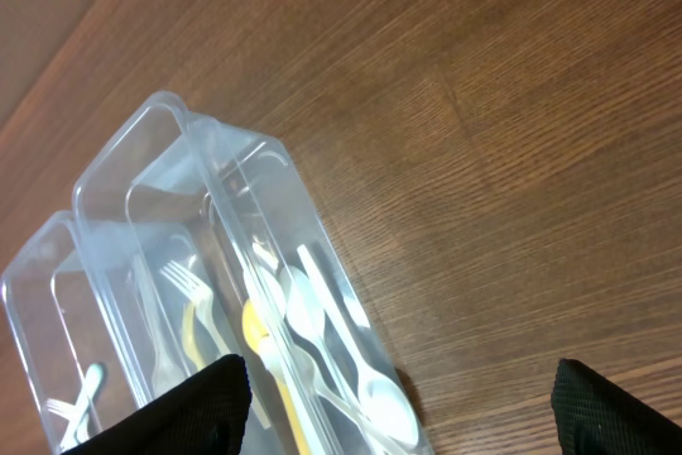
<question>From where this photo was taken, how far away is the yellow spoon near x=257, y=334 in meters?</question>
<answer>0.339</answer>
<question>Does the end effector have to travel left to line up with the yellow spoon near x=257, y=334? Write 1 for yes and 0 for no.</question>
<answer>1</answer>
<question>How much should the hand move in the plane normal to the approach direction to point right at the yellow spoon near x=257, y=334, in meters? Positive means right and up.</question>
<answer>-0.120, -0.151</answer>
